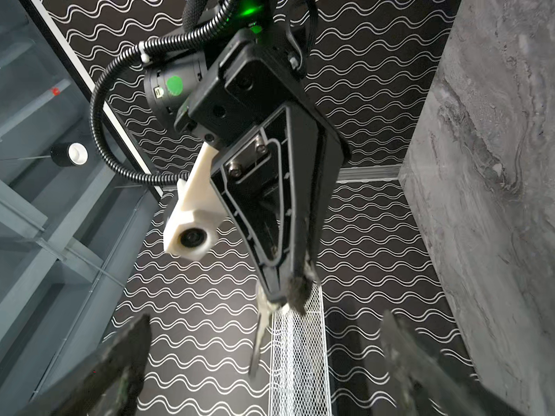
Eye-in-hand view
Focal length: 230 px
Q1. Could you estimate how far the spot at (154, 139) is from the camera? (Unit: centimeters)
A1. 80.6 centimeters

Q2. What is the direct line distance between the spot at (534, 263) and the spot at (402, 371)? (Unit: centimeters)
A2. 44.2 centimeters

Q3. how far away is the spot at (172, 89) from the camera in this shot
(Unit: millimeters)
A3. 174 millimeters

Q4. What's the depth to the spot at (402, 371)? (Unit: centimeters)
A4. 8.7 centimeters

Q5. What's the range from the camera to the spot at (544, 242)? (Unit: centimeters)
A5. 35.4 centimeters

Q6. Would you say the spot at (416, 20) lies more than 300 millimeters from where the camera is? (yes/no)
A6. yes

